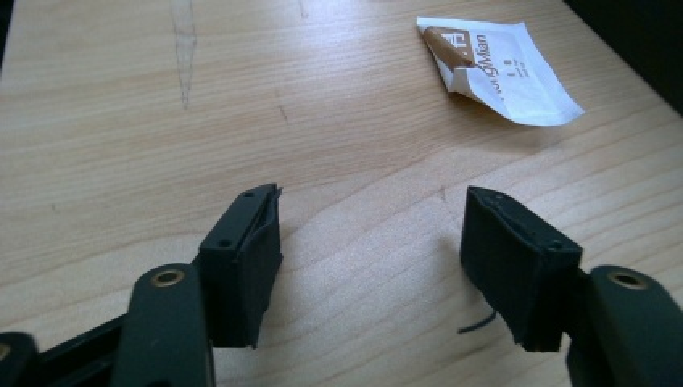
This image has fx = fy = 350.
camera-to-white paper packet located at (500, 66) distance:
0.146 meters
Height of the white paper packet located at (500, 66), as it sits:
0.017 meters
